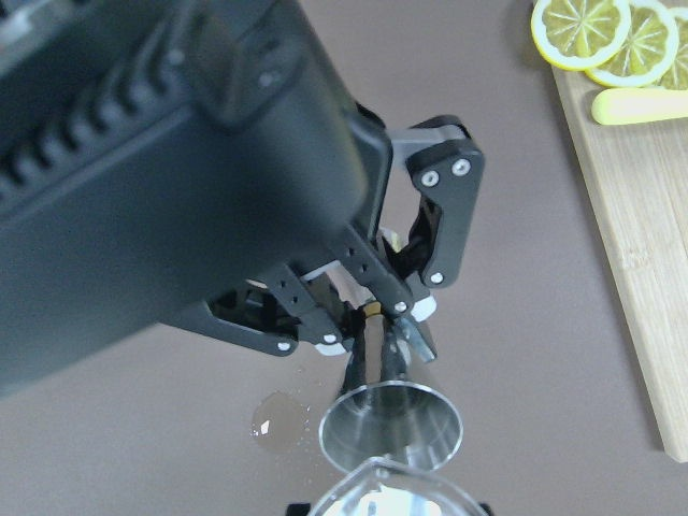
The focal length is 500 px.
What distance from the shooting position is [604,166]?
1.051ft

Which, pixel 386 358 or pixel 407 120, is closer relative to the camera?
pixel 386 358

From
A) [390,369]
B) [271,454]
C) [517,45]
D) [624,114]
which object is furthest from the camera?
[271,454]

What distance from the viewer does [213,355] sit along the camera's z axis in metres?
0.368

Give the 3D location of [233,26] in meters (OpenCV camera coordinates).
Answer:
(-0.025, -0.052, 0.112)

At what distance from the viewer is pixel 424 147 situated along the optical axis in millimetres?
155

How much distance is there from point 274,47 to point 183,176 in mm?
23

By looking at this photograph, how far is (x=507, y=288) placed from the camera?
1.143 ft

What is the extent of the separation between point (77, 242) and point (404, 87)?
31.0 cm

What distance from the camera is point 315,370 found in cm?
36.3

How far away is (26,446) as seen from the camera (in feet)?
1.259

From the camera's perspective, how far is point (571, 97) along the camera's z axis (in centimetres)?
31.9

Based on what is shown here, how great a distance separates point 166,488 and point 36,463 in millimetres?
105

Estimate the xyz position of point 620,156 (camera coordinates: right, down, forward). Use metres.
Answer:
(0.177, -0.064, 0.319)

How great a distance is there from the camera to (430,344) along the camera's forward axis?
211mm

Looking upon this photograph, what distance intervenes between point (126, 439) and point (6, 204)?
1.215 feet

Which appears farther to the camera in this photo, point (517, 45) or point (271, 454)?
point (271, 454)

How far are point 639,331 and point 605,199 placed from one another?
9.2 cm

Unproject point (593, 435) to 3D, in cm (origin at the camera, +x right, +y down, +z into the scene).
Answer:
(17.7, 12.8, 35.2)

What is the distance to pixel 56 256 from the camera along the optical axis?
6.5 cm

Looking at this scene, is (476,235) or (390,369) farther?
(476,235)

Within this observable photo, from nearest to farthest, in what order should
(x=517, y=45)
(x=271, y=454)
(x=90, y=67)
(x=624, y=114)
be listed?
(x=90, y=67) → (x=624, y=114) → (x=517, y=45) → (x=271, y=454)

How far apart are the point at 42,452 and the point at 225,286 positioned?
40.8 cm
